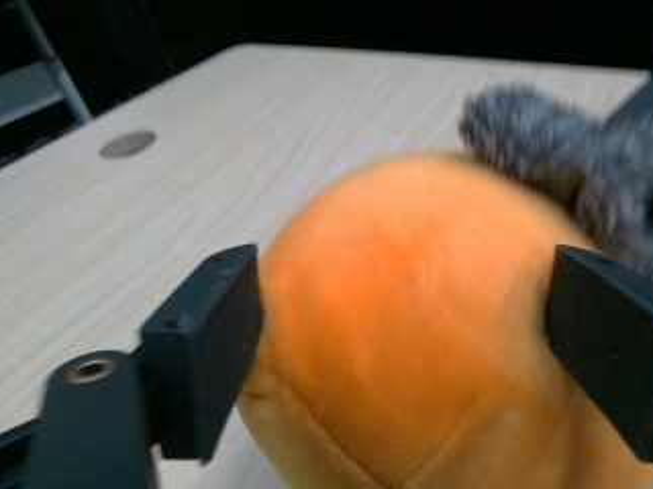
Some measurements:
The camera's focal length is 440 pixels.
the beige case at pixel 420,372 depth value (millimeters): Not in this picture
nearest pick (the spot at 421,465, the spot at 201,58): spot at 421,465
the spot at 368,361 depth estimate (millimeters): 87
